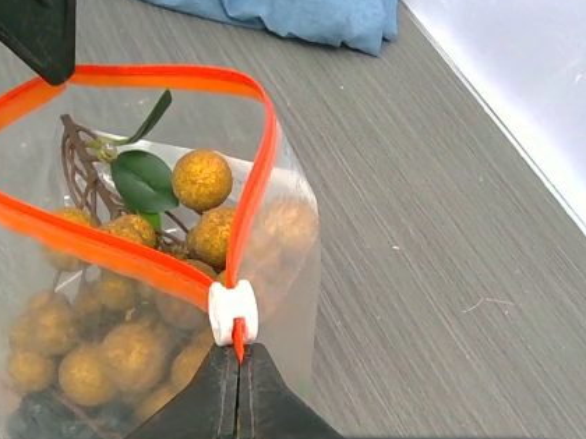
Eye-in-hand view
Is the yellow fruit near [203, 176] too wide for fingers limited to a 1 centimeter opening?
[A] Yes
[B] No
[A] Yes

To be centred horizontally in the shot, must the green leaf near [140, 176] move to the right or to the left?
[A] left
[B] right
[B] right

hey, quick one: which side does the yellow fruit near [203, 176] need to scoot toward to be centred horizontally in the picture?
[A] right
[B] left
[A] right

